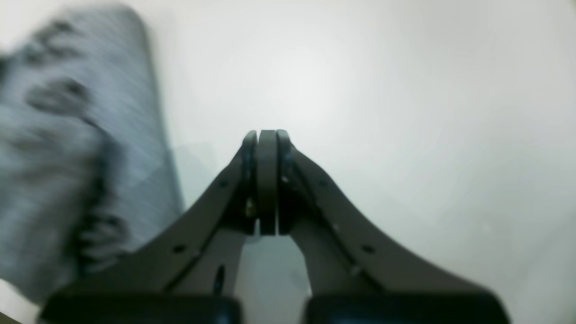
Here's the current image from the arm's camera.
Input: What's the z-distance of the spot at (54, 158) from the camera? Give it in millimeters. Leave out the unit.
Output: 149
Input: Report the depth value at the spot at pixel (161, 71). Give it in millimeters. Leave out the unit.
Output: 172
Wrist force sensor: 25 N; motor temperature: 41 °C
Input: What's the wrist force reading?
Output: The wrist force sensor reads 25 N.
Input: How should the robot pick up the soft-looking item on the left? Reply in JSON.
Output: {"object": "grey and dark patterned item, likely fabric", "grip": "pinch a raised fold or edge", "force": "gentle", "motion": "lift slowly"}
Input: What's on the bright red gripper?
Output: The gripper is black, not red.
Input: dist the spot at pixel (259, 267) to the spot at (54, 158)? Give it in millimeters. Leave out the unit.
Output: 153
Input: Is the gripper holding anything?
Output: No, the gripper doesn't appear to be holding anything.
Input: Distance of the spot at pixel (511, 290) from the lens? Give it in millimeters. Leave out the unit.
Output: 188
